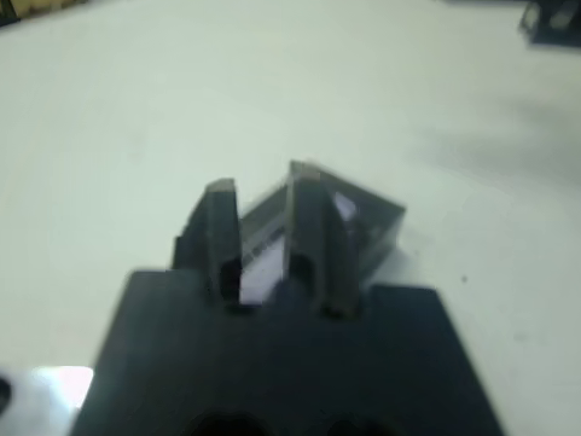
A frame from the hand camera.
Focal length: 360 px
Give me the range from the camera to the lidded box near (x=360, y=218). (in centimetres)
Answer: The depth is 16.0 centimeters.
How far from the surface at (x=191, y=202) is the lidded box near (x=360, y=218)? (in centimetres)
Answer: ~10.0 centimeters
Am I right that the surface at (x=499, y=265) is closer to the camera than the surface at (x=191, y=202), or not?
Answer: Yes.
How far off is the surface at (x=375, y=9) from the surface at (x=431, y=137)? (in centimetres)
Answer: They're about 29.2 centimeters apart.
